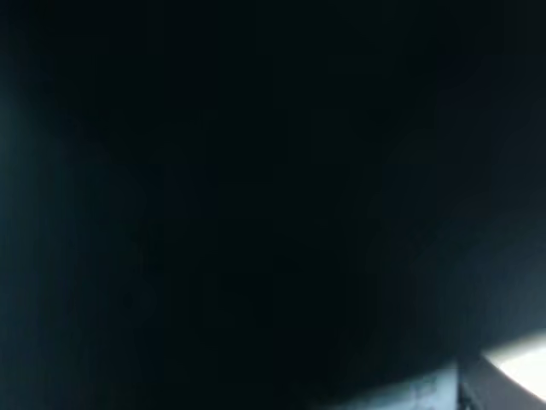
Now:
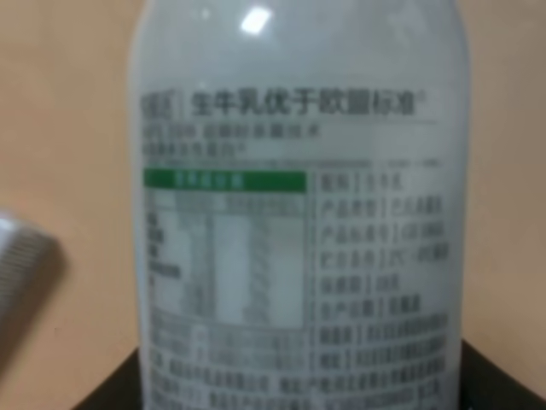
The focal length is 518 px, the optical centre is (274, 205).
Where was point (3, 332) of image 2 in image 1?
out of view
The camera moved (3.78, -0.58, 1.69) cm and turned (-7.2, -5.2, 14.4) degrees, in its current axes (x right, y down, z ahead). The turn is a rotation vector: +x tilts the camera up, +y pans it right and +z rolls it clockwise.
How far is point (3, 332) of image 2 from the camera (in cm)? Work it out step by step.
Same point in image 1: out of view, so can't triangulate
Depth: about 31.4 cm
